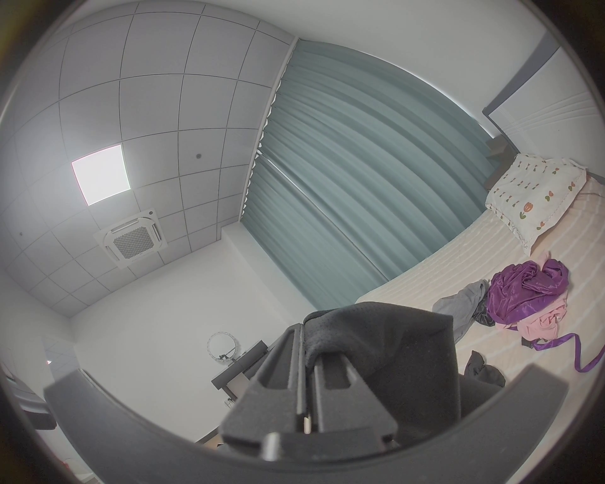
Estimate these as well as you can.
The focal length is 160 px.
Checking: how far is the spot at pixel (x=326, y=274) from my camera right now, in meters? 2.361 meters.
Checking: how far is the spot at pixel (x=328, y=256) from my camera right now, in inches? Looks like 86.3 inches.
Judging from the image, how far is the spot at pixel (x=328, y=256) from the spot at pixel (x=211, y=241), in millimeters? 2504 millimeters
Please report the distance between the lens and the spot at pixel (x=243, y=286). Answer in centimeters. The camera is 298.3 centimeters from the spot at pixel (x=243, y=286).
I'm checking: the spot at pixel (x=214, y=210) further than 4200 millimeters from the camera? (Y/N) N
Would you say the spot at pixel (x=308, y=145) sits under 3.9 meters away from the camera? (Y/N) Y
